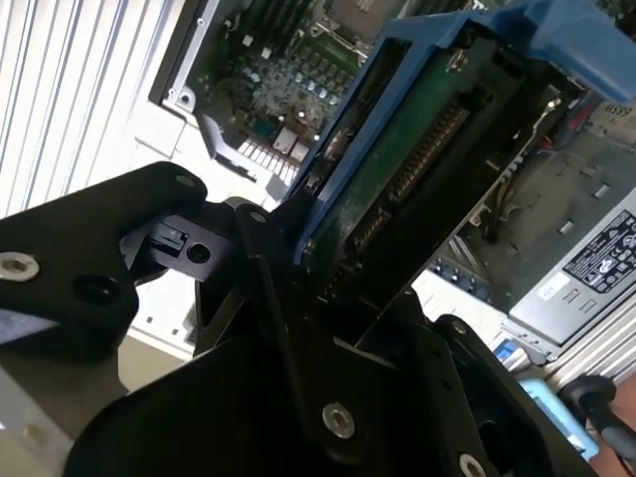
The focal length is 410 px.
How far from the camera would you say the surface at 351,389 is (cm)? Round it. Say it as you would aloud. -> seven centimetres
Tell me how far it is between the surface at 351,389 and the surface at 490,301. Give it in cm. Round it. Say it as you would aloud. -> thirty-three centimetres
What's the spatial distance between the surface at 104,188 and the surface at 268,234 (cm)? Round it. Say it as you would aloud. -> four centimetres
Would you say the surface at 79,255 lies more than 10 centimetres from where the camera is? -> no
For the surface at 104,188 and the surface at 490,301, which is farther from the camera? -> the surface at 490,301
